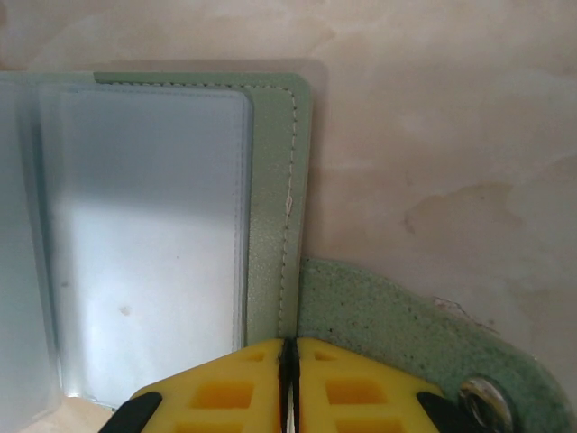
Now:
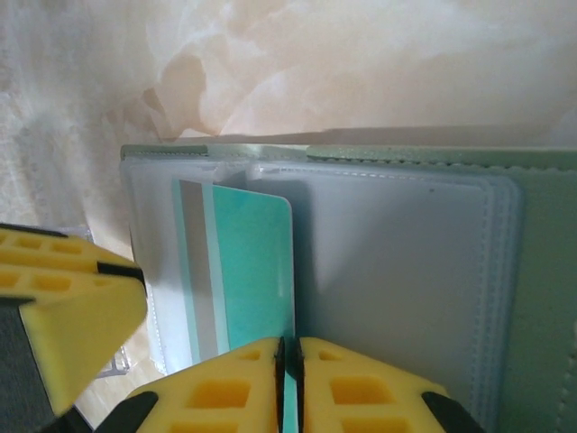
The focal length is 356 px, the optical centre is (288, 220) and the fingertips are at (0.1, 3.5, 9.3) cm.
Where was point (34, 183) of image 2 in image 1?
out of view
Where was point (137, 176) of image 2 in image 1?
out of view
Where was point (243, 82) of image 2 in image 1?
[53, 22]
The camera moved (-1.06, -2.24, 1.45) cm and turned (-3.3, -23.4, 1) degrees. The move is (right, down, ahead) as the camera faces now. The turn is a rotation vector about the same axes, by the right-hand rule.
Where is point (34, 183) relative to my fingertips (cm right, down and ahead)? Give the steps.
Match in image 1: out of view, so can't triangulate
Estimated depth ≈ 26.6 cm
Right of the camera ≈ -19.3 cm
Down from the camera ≈ -2.8 cm
From the fingertips = (right, down, depth) - fingertips = (-19.3, -2.8, 26.6) - (0.1, 3.5, 9.3) = (-19.4, -6.3, 17.3) cm
Would the fingertips close on that exact spot? no
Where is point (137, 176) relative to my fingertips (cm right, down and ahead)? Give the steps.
Match in image 1: out of view, so can't triangulate
Estimated depth ≈ 14.5 cm
Right of the camera = (x - centre x) × depth / focal length = (137 - 288) × 14.5 / 356 = -6.2 cm
Down from the camera = (y - centre y) × depth / focal length = (176 - 220) × 14.5 / 356 = -1.8 cm
From the fingertips = (right, down, depth) - fingertips = (-6.2, -1.8, 14.5) - (0.1, 3.5, 9.3) = (-6.3, -5.3, 5.2) cm
Would the fingertips close on that exact spot? no
